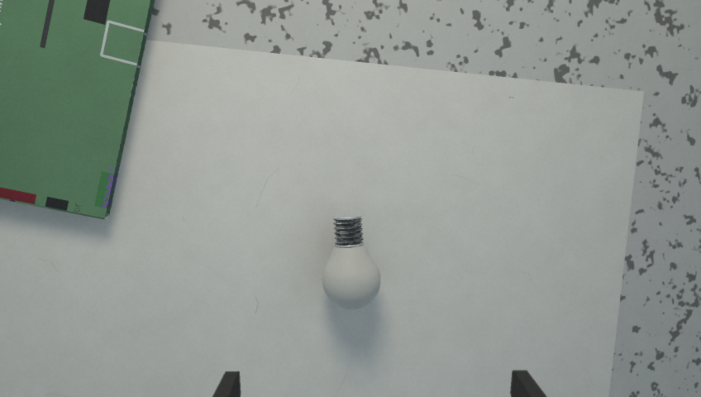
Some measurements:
From the camera's point of view, is the surface at x=156, y=136 more than 0.6 m away? Answer yes or no.
=> no
Give the depth of the bulb seen at x=350, y=266 relative to the camera.
=> 0.283 m
Which is the closer of the two, the surface at x=153, y=349 or the surface at x=640, y=124?
=> the surface at x=153, y=349
Checking: how far is the surface at x=529, y=9 from my camera right now?
=> 0.319 m
